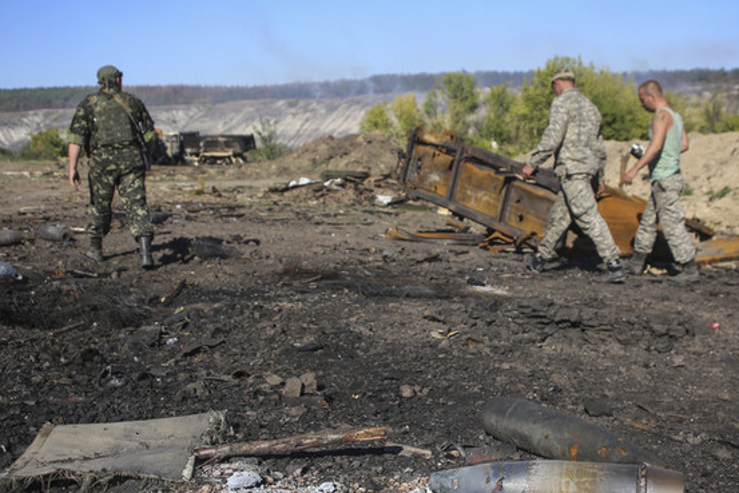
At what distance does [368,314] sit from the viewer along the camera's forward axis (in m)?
5.10

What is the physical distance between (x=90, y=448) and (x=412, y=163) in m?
6.54

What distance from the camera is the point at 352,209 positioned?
1268 centimetres

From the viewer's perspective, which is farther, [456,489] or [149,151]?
[149,151]

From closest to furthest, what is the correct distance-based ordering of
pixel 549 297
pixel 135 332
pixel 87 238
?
pixel 135 332, pixel 549 297, pixel 87 238

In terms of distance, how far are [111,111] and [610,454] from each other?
215 inches

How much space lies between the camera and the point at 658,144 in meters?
6.68

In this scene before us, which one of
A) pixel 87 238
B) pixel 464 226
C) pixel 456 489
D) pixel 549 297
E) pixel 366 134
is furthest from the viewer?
pixel 366 134

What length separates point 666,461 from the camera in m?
2.92

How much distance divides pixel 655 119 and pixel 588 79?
29.2 metres

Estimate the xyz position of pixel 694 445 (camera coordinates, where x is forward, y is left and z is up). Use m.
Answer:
(3.13, -1.59, -0.98)

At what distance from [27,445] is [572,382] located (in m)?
2.95

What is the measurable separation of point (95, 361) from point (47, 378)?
0.34 metres

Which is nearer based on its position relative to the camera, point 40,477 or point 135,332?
point 40,477

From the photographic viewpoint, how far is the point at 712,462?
2.95 meters

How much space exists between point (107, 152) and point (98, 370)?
3105 mm

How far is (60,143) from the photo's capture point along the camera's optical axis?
36721 mm

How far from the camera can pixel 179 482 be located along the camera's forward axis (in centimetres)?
266

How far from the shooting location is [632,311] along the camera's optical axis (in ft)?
18.0

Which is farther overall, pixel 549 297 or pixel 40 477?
pixel 549 297

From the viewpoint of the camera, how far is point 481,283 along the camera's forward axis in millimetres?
6438

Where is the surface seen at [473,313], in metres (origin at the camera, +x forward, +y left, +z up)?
(5.17, -0.84, -0.54)

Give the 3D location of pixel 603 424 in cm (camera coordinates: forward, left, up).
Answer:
(335, -122, -93)
